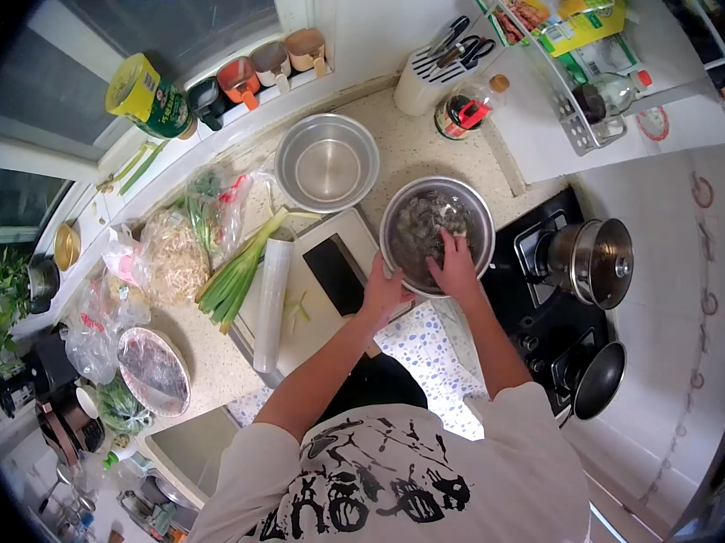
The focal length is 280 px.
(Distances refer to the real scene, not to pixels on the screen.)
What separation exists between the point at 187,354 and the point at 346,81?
79.5cm

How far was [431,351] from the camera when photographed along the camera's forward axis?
4.988 feet

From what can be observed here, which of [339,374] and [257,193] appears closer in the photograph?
[339,374]

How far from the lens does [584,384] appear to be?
0.683m

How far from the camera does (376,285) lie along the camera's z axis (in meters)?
0.528

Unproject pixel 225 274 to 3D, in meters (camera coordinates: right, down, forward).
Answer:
(-0.311, 0.007, 0.584)

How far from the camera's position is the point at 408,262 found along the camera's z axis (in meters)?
0.601

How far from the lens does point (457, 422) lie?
1580 millimetres

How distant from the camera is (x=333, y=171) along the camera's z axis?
62.6cm

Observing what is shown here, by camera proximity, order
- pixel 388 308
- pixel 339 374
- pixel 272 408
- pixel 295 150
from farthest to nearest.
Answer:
1. pixel 295 150
2. pixel 388 308
3. pixel 339 374
4. pixel 272 408

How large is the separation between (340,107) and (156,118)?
17.30 inches

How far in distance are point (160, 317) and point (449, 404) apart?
1.612 metres

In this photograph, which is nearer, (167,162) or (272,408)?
(272,408)

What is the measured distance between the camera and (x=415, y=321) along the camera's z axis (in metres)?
1.511

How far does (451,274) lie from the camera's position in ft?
1.765

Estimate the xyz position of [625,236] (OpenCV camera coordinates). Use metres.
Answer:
(0.715, -0.092, 0.507)

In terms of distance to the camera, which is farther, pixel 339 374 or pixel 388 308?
pixel 388 308

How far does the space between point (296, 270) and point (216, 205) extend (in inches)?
9.22

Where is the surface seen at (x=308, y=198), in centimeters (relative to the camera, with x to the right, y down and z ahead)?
(-12.3, -16.4, 60.8)

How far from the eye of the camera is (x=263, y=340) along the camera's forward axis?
596mm

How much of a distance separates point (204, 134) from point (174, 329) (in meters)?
0.502

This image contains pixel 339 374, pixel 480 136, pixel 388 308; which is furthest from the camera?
pixel 480 136

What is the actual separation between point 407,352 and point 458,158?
114.3 cm
